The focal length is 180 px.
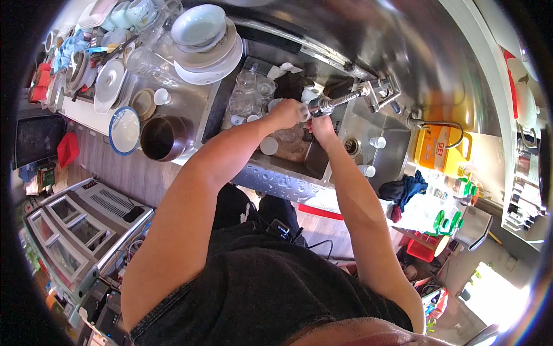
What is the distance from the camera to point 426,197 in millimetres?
732

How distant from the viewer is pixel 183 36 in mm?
255

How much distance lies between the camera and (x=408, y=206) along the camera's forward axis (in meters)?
0.706

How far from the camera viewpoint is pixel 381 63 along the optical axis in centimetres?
46.9

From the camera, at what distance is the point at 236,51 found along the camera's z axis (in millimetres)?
431

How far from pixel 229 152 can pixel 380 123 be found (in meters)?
0.797

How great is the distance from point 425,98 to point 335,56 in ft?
1.672

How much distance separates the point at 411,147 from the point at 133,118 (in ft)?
3.626

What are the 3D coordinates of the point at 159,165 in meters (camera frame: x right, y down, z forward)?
(-1.013, -0.028, 1.222)

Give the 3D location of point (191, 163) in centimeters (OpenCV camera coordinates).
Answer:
(-15.3, -1.0, 27.5)

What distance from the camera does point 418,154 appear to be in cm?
63.8

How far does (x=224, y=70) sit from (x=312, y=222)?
4.945 feet

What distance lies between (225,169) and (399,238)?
298.5 centimetres

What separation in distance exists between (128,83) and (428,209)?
4.841 ft

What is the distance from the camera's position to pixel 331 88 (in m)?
0.697

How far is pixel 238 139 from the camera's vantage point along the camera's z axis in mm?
348

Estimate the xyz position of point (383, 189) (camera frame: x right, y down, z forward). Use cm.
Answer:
(45.5, 9.3, 70.5)

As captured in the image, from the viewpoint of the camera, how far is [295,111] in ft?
1.531
